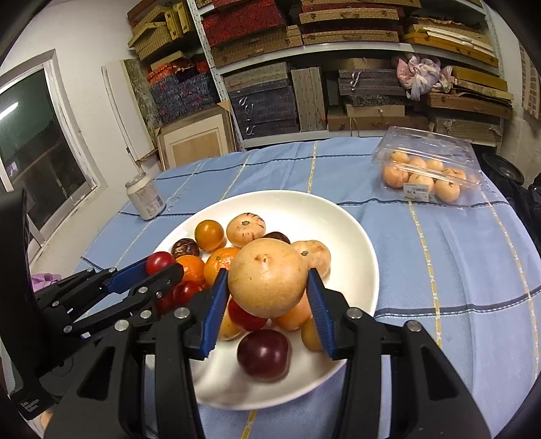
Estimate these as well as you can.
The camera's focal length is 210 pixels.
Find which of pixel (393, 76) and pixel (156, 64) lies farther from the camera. Pixel (156, 64)
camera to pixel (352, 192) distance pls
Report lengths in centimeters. Around 29.3 cm
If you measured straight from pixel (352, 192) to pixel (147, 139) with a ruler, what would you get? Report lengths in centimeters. Around 155.5 cm
